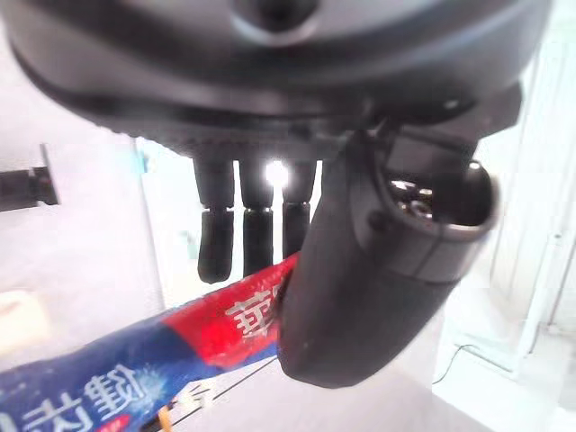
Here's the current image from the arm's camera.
Please tell me the depth of pixel (370, 73) as seen from the camera.
44 mm
Give the depth of pixel (121, 159) relative to the camera.
455 mm
Distance of pixel (13, 275) from the lens?
403 mm
